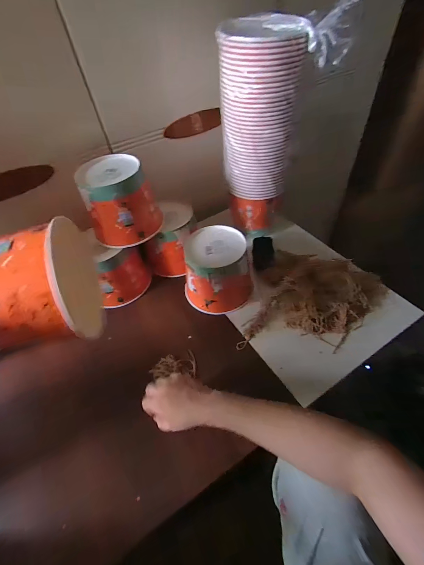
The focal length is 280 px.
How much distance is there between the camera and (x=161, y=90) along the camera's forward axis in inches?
32.86

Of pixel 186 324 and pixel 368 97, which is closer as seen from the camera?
pixel 186 324

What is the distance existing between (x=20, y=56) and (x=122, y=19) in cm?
28.1

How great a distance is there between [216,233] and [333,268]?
273mm

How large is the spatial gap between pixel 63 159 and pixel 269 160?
622 millimetres

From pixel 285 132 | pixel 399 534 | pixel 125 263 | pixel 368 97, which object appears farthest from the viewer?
pixel 368 97

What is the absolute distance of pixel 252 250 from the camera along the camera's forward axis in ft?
2.420

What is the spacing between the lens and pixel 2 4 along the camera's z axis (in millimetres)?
629

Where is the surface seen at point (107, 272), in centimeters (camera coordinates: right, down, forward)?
(-23.2, -2.3, 60.9)

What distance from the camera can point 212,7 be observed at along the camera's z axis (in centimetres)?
69.9

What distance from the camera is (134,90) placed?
0.837 m

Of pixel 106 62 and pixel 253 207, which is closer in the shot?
pixel 253 207

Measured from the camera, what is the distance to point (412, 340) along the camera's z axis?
0.798 meters

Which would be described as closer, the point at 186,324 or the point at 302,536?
the point at 302,536

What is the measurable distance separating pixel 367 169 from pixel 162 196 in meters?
1.079

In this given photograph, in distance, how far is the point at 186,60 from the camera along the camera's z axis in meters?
0.785

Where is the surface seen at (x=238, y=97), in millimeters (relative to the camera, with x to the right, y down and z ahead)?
(50, -350, 520)

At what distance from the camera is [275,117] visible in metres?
0.537

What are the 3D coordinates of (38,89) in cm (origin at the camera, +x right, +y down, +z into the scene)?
(-46.0, -51.0, 72.8)

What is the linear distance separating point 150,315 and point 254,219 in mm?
370

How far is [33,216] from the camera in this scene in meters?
0.803

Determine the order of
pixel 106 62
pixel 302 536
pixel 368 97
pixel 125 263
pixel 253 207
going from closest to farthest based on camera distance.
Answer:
pixel 302 536
pixel 125 263
pixel 253 207
pixel 106 62
pixel 368 97

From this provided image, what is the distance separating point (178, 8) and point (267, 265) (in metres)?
0.713
